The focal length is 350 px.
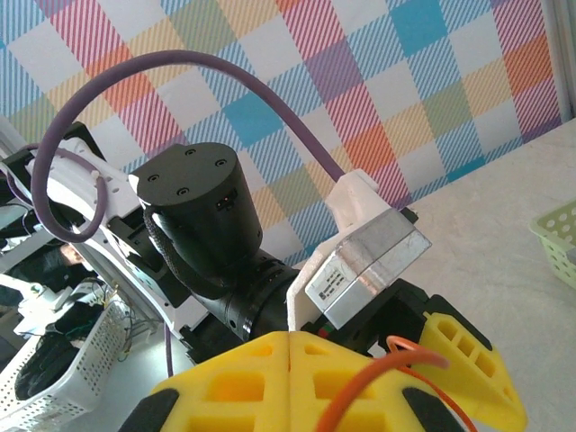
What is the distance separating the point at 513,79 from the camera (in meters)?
0.70

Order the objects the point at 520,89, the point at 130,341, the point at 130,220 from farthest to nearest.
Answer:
1. the point at 130,341
2. the point at 520,89
3. the point at 130,220

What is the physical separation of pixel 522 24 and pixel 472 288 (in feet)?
1.75

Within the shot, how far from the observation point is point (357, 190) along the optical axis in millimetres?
163

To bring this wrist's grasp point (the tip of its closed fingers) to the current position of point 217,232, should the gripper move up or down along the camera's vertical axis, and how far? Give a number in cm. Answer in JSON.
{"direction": "up", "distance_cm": 2.7}

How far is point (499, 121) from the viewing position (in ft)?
2.39

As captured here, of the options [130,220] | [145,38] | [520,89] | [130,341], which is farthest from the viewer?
[130,341]

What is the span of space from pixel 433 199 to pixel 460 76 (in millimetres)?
245

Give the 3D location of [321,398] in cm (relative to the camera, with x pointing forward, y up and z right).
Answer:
(7.0, -3.6, 0.8)

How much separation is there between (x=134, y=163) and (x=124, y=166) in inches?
0.83

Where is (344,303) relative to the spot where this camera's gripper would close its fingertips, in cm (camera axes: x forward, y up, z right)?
(5.9, -0.2, 2.4)

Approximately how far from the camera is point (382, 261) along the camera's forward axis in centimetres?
13.7

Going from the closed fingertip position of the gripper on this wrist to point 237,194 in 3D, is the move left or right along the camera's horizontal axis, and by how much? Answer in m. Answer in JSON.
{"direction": "left", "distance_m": 0.026}

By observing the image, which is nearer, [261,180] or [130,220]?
[130,220]

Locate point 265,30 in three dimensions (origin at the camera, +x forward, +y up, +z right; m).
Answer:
(0.617, 0.329, -0.033)

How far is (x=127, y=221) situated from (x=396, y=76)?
0.58 m

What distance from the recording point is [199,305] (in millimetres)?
446

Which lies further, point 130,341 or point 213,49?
point 130,341

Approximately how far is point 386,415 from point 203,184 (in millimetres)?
145

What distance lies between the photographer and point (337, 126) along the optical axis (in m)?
0.70

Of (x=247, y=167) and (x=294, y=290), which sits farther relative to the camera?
(x=247, y=167)

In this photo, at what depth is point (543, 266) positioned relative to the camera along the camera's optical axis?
1.451ft

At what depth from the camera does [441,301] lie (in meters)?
0.20

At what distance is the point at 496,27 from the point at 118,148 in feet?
2.46

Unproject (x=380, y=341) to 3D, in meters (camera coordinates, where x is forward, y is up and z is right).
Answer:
(0.213, -0.075, 0.058)

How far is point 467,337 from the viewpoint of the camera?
18.5 centimetres

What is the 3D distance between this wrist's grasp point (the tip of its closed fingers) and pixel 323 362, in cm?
2.2
